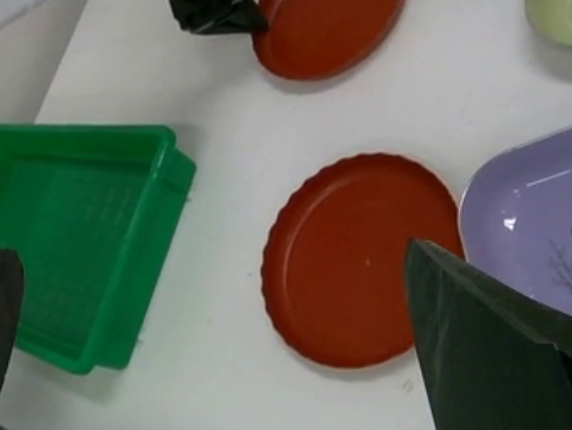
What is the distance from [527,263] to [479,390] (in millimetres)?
377

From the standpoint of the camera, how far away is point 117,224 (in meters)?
0.716

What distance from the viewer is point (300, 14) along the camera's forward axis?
26.63 inches

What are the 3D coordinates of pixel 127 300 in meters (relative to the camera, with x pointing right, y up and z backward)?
(-0.148, -0.079, -0.619)

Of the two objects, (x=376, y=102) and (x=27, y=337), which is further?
(x=27, y=337)

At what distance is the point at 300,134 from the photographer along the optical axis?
621 mm

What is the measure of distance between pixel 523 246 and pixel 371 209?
124mm

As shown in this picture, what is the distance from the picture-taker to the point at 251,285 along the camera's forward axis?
0.588 metres

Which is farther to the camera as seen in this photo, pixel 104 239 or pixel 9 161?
pixel 9 161

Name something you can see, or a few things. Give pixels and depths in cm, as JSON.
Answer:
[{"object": "bin", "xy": [55, 237], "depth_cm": 77.2}]

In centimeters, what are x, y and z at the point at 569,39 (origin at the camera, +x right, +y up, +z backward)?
(20.6, 12.8, -49.4)

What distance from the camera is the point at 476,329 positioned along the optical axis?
10.8cm

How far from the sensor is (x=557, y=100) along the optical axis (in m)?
0.495

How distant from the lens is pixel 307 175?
23.57 inches

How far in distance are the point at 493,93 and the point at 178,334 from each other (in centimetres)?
34.0

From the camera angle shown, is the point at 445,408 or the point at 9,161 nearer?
the point at 445,408

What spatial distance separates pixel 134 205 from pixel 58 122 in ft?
0.782

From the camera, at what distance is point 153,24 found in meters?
0.830
